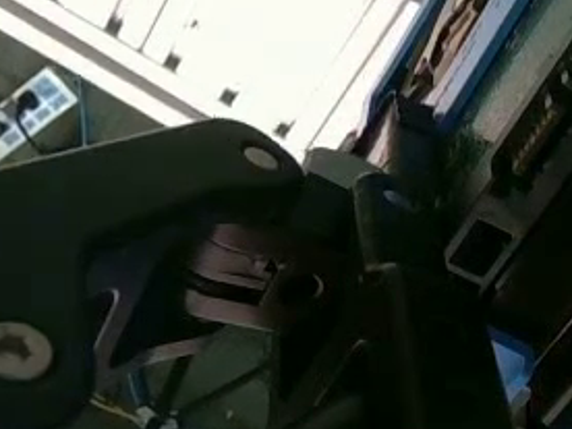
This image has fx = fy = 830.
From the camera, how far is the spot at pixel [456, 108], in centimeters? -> About 15.1 centimeters.
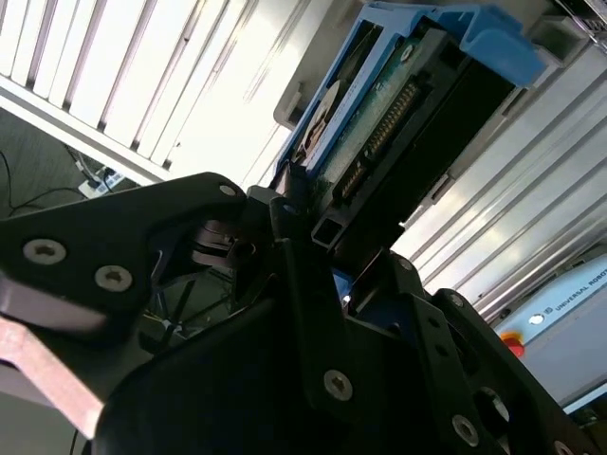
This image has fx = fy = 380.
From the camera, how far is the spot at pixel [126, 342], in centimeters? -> About 6.8 centimeters.
